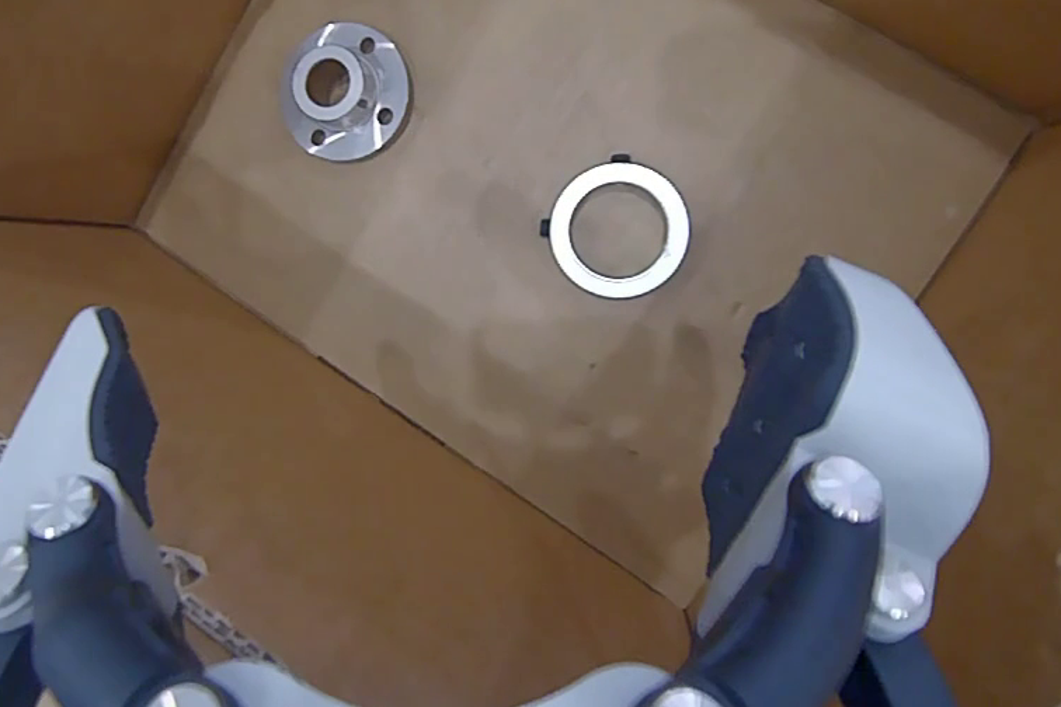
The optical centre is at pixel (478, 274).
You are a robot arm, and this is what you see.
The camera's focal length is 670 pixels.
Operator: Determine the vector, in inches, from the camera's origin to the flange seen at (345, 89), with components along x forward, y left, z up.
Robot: (10.9, 1.8, 3.0)
